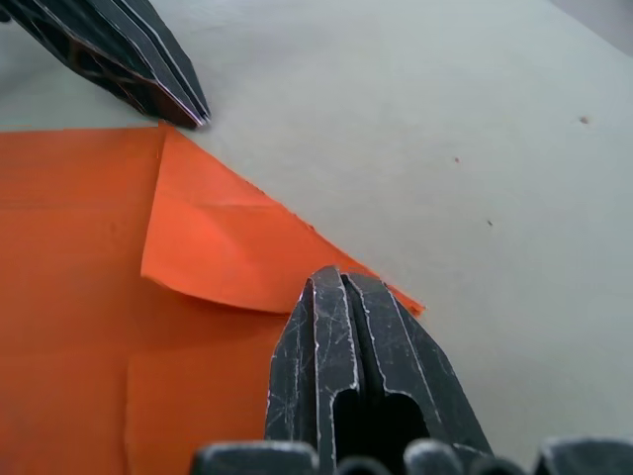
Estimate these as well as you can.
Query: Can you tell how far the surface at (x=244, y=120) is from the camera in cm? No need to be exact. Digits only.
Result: 14
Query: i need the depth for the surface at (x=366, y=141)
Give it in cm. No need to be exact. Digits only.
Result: 14
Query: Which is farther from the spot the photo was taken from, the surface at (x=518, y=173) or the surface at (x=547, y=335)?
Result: surface at (x=518, y=173)
